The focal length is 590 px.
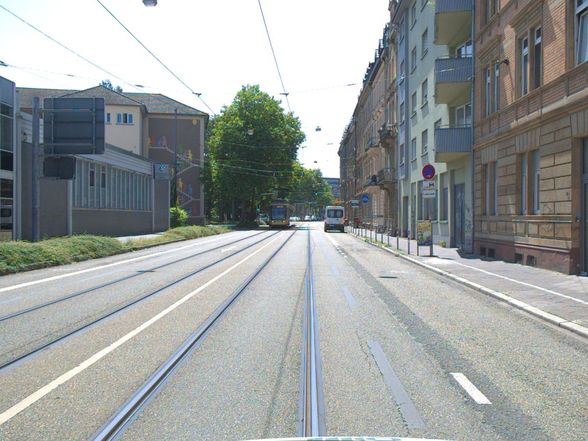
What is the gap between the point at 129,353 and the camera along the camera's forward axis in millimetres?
6674

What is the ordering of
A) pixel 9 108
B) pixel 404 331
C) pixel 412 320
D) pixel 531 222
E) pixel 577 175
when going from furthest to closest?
1. pixel 9 108
2. pixel 531 222
3. pixel 577 175
4. pixel 412 320
5. pixel 404 331

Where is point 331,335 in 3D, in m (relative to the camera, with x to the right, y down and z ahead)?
(0.48, 1.42, 7.66)

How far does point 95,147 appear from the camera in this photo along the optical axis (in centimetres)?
2908

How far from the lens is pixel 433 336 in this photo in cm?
776

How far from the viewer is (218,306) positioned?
10.3 m

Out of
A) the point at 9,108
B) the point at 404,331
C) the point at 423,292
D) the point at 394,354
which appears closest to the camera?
the point at 394,354

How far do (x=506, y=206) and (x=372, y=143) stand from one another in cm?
4160

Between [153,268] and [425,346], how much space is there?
1192 centimetres

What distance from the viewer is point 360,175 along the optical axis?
75.4 m

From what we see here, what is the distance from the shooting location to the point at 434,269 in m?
17.8

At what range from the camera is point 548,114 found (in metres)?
16.1

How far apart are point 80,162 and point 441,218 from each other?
830 inches

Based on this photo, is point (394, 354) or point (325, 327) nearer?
point (394, 354)

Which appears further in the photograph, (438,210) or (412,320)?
(438,210)

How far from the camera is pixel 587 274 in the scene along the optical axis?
571 inches

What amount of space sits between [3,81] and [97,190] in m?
12.1

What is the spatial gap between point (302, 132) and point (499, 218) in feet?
198

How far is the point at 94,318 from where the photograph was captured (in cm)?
900

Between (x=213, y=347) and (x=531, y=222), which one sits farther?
(x=531, y=222)

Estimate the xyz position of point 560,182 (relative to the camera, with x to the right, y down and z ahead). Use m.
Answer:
(7.13, -0.97, 15.53)

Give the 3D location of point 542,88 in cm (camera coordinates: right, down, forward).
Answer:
(707, -358, 1657)

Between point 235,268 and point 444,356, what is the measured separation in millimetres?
11344
